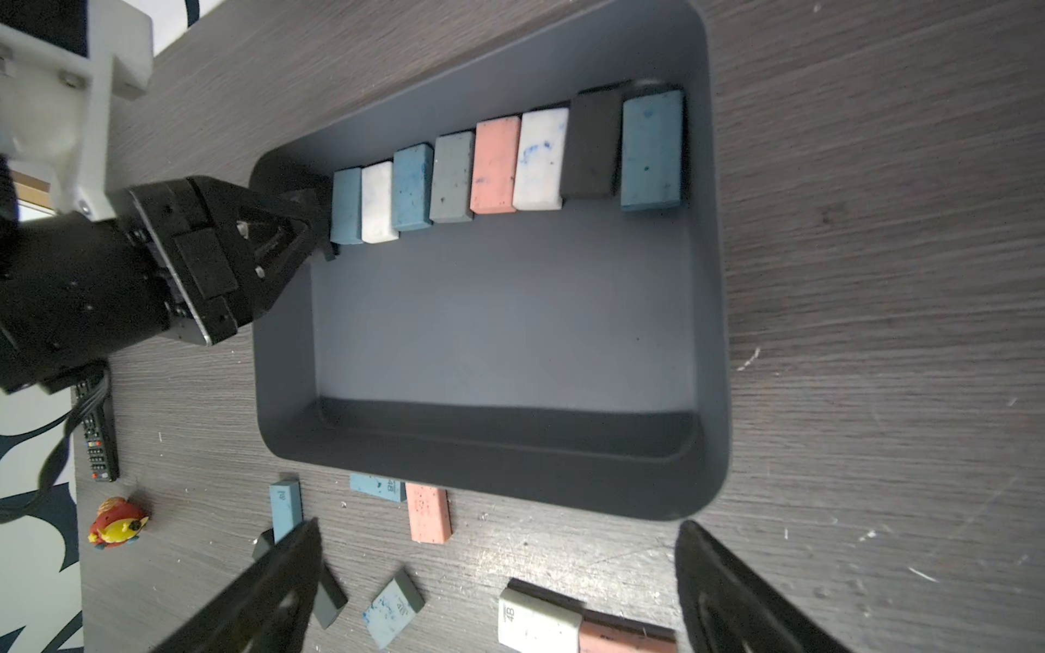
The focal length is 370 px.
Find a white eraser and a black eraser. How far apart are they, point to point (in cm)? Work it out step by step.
White eraser: pixel (542, 137), depth ~ 18.4 cm
Black eraser: pixel (593, 134), depth ~ 17.2 cm
Gap across the image ~ 2.3 cm
Depth gap = 18.4 - 17.2 = 1.2 cm
Total distance = sqrt(gap across the image**2 + depth gap**2) = sqrt(2.3**2 + 1.2**2) = 2.6 cm
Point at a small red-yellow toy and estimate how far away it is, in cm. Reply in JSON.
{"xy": [121, 520], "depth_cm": 39.5}
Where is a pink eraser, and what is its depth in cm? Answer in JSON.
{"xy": [495, 132], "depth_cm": 19.5}
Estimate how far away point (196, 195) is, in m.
0.164
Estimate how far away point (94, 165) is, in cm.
15.7
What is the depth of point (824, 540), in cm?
14.7
